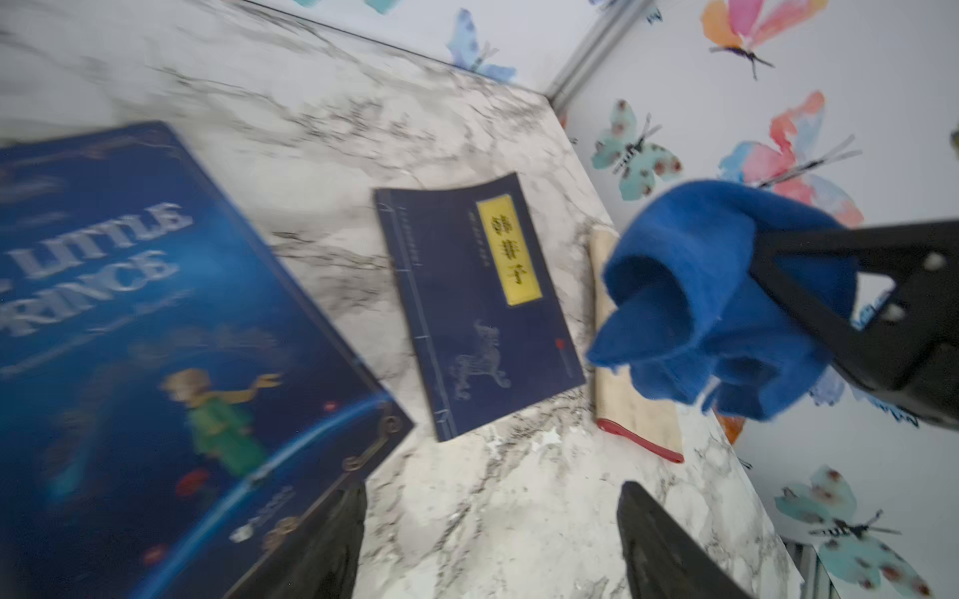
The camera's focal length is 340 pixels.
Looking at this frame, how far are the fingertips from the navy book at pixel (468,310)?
That's about 6.7in.
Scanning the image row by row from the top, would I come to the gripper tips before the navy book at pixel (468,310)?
No.
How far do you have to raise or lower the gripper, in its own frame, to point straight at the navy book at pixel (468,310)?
Move 1.4in down.
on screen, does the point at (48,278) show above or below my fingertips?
In the picture, the point at (48,278) is above the fingertips.
